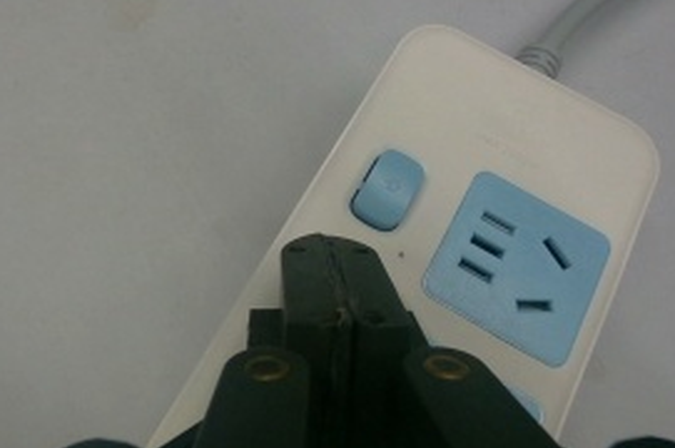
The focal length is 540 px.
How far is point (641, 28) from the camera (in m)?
0.173
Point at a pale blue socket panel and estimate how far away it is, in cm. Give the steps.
Position in the image: (519, 267)
Endpoints: (448, 230), (588, 306)
Apparent size = sqrt((588 - 448)**2 + (306 - 230)**2) = 159 px
Real size ~ 3.4 cm
Distance = focal length * real size / apparent size = 540 * 3.4 / 159 = 11.5 cm
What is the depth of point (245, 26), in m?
0.164
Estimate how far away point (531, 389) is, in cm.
10.9
